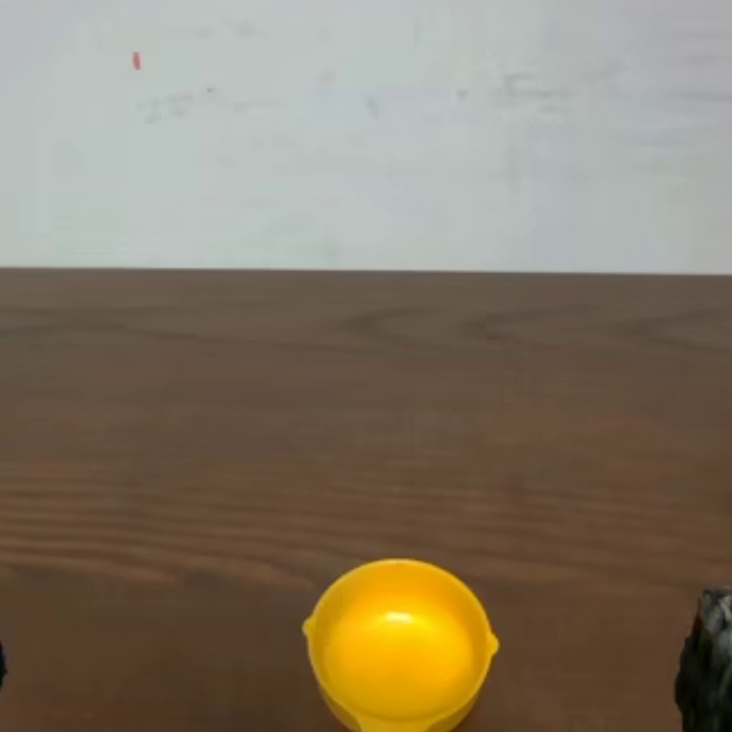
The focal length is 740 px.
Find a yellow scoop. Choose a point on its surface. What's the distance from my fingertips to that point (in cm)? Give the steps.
Where the fingertips would meet: pixel (341, 645), depth ≈ 9.5 cm
Yellow scoop: pixel (395, 629), depth ≈ 28.9 cm
Ahead = object depth − fingertip depth = 28.9 − 9.5 = 19.4 cm
Right of the fingertips ≈ 1.9 cm
Down from the fingertips ≈ 6.2 cm
Distance = √(ahead² + right² + down²) = √(19.4² + 1.9² + 6.2²) = 20.5 cm
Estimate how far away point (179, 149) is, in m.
0.569
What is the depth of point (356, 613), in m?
0.289
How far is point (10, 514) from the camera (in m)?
0.358
